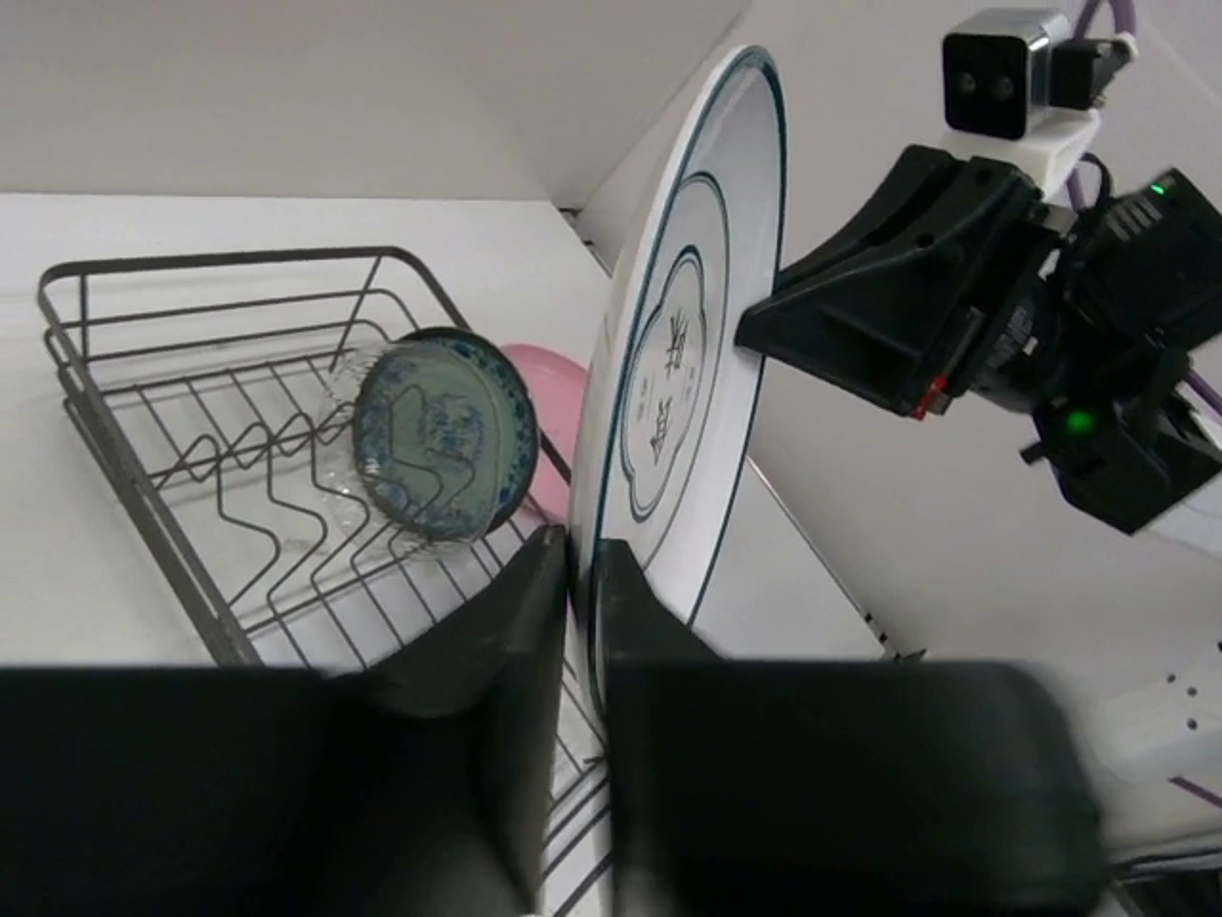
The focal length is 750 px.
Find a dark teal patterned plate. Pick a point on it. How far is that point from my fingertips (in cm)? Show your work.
Where the fingertips would meet: at (580, 549), depth ~ 14.9 cm
Dark teal patterned plate: at (443, 419), depth ~ 52.3 cm
Ahead = object depth - fingertip depth = 52.3 - 14.9 = 37.4 cm
Right of the fingertips ~ -11.0 cm
Down from the fingertips ~ -4.9 cm
Total distance = sqrt(ahead**2 + right**2 + down**2) = sqrt(37.4**2 + (-11.0)**2 + (-4.9)**2) = 39.3 cm
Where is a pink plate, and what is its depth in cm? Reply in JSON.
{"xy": [554, 377], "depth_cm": 74.5}
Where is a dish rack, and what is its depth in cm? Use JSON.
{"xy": [197, 362], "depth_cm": 51.6}
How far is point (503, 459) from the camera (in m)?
0.510
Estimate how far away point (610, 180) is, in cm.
100.8
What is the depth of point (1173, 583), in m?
0.772
